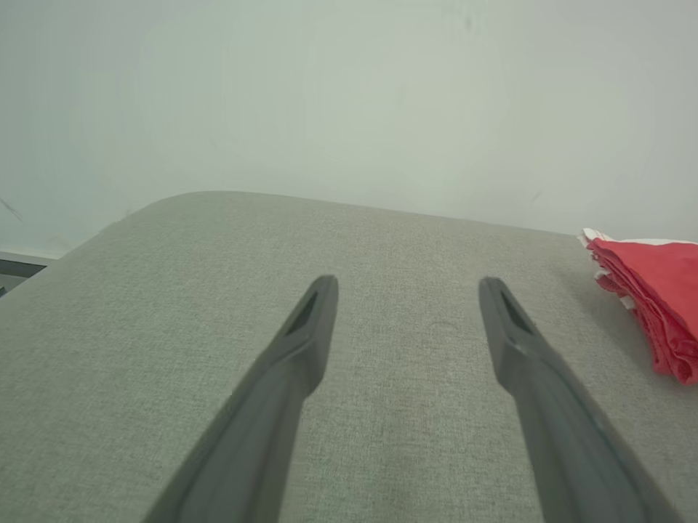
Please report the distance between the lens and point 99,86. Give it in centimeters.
63.5 centimeters
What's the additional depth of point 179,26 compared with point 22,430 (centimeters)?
37.1 centimeters
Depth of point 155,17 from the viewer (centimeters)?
57.5 centimeters
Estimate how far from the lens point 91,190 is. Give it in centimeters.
73.5 centimeters
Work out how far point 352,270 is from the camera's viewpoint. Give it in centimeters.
32.7 centimeters
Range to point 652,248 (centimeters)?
27.3 centimeters
